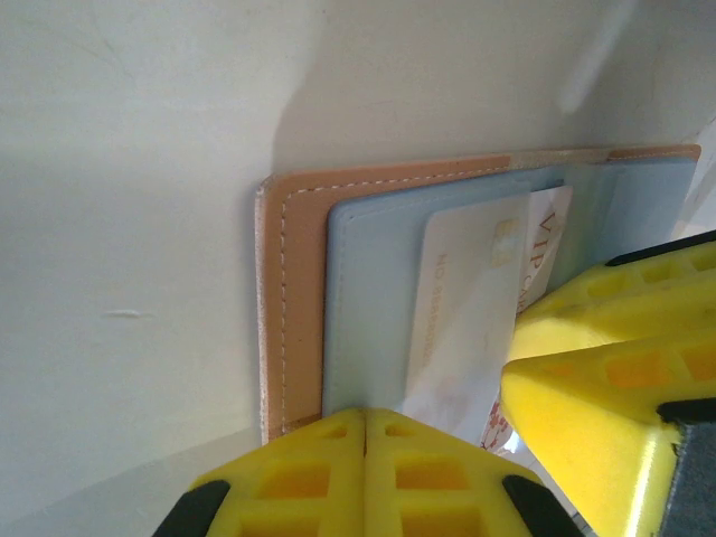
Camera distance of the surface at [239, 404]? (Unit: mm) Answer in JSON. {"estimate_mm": 81}
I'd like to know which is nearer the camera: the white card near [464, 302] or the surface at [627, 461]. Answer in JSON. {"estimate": "surface at [627, 461]"}
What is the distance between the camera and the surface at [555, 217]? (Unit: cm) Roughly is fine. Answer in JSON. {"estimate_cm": 11}
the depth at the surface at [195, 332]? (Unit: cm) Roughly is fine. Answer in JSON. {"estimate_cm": 7}
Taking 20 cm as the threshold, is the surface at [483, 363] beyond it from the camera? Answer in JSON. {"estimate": false}
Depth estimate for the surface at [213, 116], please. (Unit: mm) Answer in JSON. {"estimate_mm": 59}
